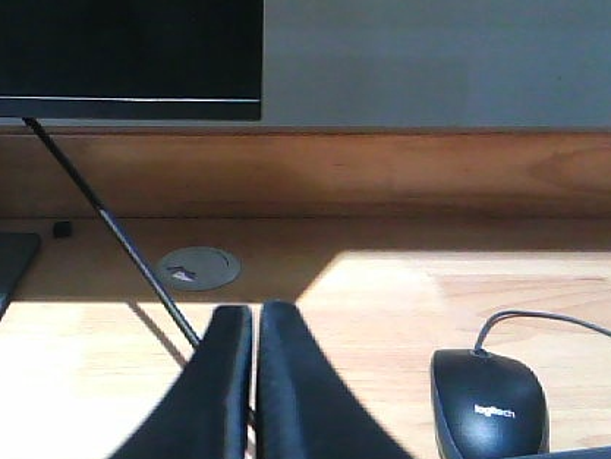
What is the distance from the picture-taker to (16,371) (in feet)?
1.496

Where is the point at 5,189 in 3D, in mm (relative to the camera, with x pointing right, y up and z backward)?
(-266, 35, -628)

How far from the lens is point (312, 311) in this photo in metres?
0.538

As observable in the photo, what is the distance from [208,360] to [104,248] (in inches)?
20.75

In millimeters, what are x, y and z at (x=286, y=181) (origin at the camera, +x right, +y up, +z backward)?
(-17, 43, -651)

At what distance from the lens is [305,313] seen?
53.5 cm

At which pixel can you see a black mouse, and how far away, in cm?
(490,402), 41.8 cm

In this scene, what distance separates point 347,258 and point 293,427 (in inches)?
20.62

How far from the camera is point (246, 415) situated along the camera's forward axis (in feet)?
0.296

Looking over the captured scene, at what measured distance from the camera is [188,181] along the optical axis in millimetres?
642

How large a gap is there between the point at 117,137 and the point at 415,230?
0.274 m

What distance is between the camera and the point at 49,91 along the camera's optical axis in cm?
42.0

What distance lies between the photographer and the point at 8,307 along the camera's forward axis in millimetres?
518

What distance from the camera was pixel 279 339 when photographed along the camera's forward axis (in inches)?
4.07

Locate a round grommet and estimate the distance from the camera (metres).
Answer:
[198,270], 0.579 metres

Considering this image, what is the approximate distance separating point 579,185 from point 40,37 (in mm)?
490

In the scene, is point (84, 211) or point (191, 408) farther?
point (84, 211)

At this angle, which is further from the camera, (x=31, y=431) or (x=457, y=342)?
(x=457, y=342)

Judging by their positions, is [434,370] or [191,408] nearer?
[191,408]
